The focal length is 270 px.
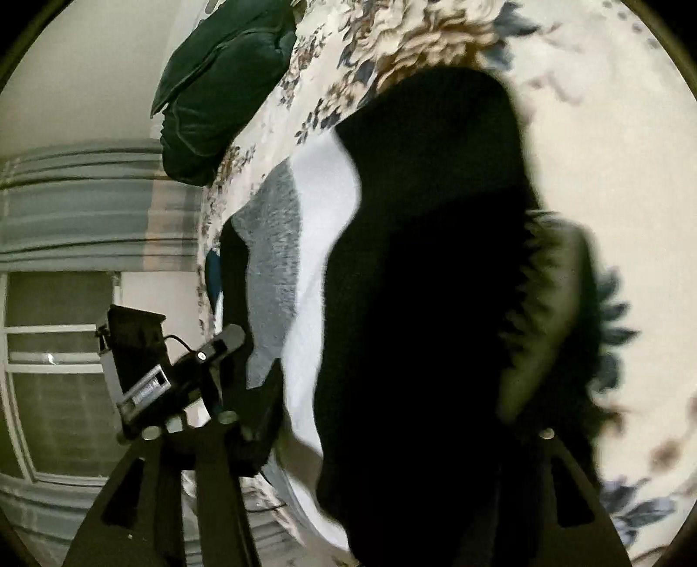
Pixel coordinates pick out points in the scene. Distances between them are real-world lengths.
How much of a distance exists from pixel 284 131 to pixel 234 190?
400mm

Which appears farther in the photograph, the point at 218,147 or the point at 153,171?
the point at 153,171

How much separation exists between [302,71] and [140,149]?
1.71 metres

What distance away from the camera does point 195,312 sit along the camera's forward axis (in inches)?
61.89

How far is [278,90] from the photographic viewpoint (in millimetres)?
593

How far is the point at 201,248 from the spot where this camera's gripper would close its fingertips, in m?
1.57

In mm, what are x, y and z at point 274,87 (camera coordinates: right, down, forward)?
(-232, -650, 628)

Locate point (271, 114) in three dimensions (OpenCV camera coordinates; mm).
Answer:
(-218, -515, 614)

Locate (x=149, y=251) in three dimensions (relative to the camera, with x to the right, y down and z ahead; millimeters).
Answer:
(-1377, -295, 1458)

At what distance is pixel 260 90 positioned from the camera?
64.3cm

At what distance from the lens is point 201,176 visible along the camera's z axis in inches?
42.93

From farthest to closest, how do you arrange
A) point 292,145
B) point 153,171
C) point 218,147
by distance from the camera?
1. point 153,171
2. point 218,147
3. point 292,145

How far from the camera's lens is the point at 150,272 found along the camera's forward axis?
1.48 metres

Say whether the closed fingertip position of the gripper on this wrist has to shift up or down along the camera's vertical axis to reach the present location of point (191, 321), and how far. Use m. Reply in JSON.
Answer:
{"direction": "down", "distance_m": 0.143}

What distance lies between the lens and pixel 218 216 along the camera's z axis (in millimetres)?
1039

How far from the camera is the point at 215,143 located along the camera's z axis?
2.939 feet

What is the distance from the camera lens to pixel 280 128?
1.817 feet

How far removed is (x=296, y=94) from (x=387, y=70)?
324 millimetres

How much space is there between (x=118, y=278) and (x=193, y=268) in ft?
1.98

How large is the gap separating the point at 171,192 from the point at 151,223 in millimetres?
280

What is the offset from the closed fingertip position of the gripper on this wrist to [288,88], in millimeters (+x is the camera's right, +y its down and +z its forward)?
(-160, -582, 410)

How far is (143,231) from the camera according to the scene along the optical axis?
141.8 centimetres

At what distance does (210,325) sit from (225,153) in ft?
2.69

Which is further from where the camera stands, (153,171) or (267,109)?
(153,171)

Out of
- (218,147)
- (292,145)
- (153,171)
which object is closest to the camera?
(292,145)
